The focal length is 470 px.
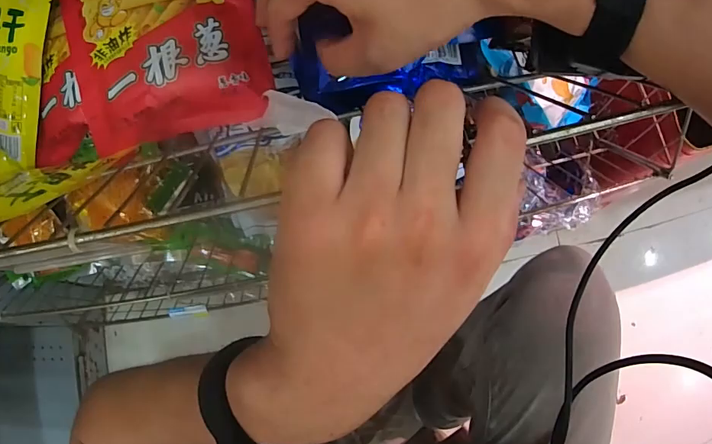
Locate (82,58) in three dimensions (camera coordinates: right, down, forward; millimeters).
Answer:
(-192, -113, 276)

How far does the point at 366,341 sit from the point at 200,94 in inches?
7.93

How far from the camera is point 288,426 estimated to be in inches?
7.48

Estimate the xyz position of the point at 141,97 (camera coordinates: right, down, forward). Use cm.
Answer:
(-13.9, -8.0, 27.6)

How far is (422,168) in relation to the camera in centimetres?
16.5

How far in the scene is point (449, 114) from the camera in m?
0.166

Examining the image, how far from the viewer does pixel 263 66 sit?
0.997ft

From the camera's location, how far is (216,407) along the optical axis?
8.09 inches

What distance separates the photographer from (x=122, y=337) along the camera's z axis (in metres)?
0.938

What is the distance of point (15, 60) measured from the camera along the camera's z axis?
26.5cm

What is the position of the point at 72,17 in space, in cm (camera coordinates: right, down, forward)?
(-20.3, -14.5, 27.0)

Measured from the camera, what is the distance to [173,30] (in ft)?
0.904

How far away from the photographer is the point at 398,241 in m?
0.162
